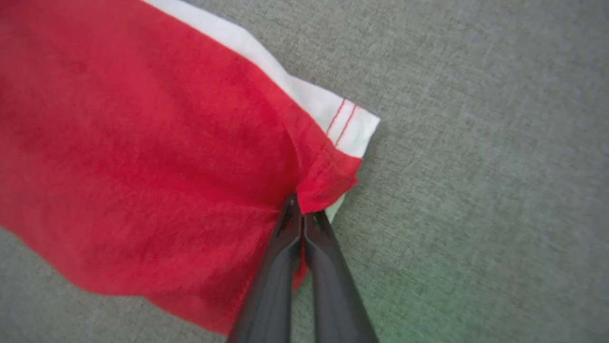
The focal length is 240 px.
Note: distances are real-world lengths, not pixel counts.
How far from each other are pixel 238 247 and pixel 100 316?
0.238ft

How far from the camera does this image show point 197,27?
10.5 cm

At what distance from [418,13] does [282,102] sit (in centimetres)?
7.8

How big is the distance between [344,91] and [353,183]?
0.040 metres

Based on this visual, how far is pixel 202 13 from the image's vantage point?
0.349ft

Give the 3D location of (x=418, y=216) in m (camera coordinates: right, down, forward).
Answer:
(0.046, 0.018, 0.093)

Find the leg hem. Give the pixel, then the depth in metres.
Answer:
(328, 181), 0.090 metres

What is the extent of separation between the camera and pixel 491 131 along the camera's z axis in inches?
3.74

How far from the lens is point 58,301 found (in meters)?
0.101

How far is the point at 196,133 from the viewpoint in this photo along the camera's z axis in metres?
0.099

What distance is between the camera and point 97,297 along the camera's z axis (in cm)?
10.0

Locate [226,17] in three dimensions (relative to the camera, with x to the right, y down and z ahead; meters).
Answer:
(-0.037, -0.073, 0.110)

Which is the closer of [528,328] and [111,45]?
[528,328]

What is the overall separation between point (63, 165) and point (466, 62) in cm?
18.7

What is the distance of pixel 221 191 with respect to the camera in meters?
0.097

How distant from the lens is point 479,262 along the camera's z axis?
8.9 cm
